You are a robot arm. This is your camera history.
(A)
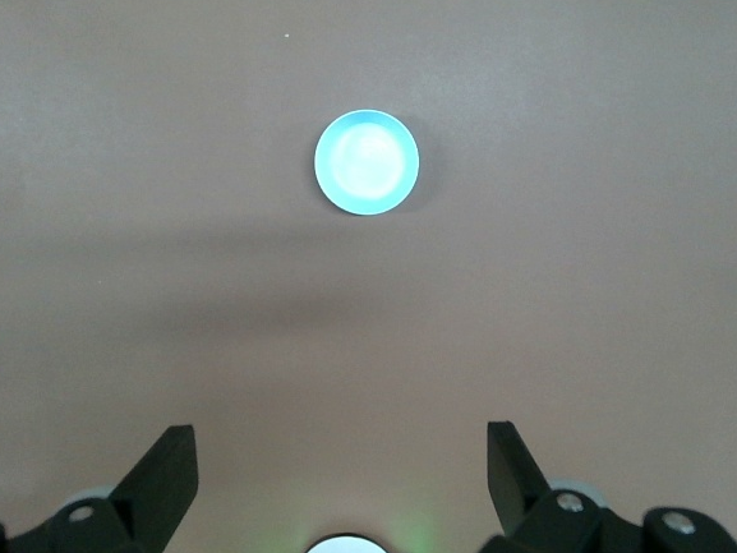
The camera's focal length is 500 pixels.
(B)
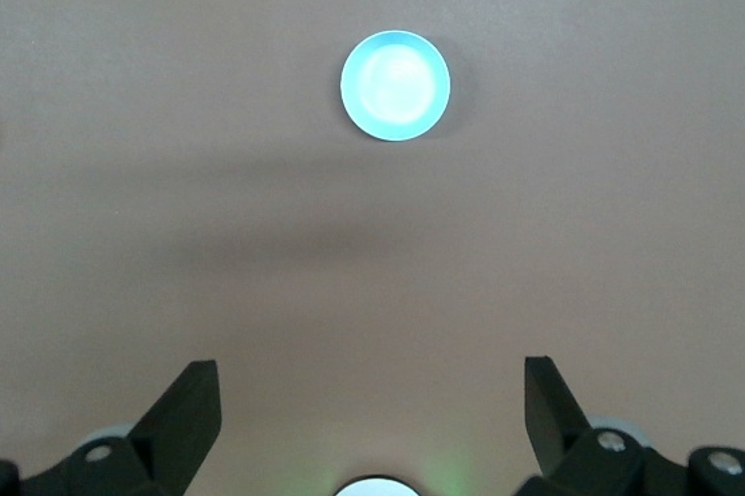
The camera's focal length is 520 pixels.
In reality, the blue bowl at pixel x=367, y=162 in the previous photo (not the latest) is 125mm wide.
